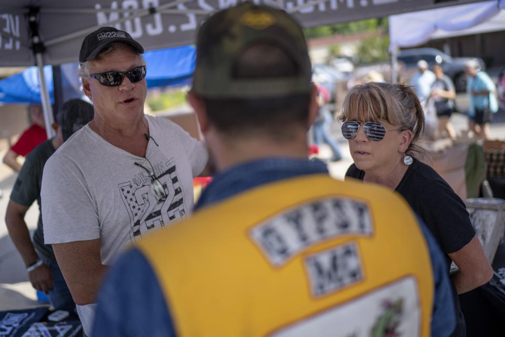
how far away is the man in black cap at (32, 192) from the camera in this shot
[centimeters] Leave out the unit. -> 320.0
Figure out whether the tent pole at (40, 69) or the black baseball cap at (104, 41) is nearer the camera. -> black baseball cap
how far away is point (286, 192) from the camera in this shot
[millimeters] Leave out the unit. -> 1759
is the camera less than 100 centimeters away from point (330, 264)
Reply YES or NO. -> NO
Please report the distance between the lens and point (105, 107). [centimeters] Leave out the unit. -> 254.7
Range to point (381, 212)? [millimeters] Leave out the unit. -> 1812
